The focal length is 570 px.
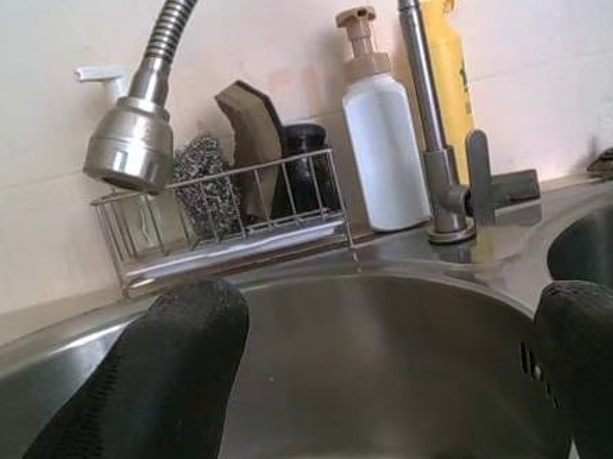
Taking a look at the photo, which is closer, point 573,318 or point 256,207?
point 573,318

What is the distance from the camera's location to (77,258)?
0.550m

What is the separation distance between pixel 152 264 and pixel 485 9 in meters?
0.375

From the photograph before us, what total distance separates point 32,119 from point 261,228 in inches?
8.89

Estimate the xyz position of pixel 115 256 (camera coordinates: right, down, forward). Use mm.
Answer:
(-170, 24, 523)

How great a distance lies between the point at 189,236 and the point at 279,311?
12.9 centimetres

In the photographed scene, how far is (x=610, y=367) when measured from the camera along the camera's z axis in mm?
72

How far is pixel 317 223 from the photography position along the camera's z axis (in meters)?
0.478

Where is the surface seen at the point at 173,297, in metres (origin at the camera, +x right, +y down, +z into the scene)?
(-0.020, 0.011, 0.089)

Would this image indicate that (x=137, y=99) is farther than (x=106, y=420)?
Yes

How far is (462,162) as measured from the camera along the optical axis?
1.646 ft

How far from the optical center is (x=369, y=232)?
503mm

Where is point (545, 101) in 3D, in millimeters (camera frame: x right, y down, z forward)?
(234, -126, 540)

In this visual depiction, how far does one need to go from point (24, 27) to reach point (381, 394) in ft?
1.400

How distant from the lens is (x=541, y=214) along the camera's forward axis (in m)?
0.441

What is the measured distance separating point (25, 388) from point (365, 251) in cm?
25.5

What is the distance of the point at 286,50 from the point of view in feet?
1.673

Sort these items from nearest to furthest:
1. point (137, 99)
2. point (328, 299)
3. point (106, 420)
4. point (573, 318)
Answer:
point (106, 420)
point (573, 318)
point (137, 99)
point (328, 299)

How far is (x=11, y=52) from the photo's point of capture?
0.509 metres

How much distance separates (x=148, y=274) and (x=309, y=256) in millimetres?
132

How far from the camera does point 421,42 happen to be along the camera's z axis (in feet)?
1.406

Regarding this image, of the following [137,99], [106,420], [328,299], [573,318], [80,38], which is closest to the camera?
[106,420]

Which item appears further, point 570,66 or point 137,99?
point 570,66
